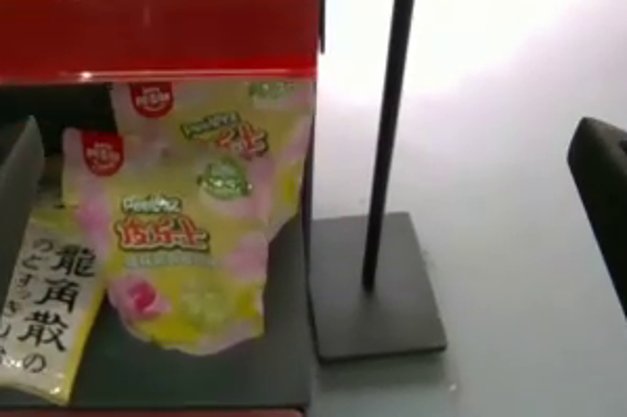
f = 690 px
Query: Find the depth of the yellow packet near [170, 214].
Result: Around 0.526 m.
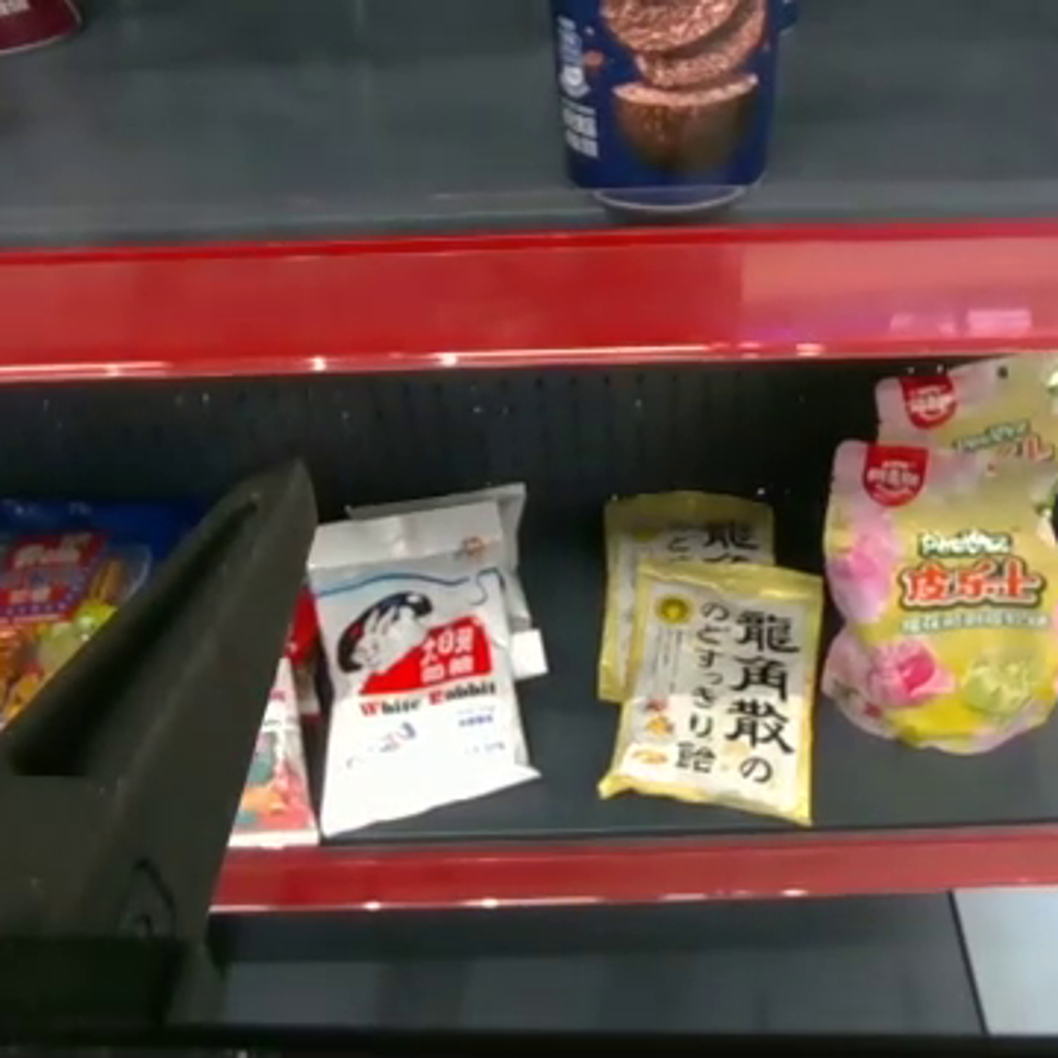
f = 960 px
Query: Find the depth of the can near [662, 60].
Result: Around 0.261 m.
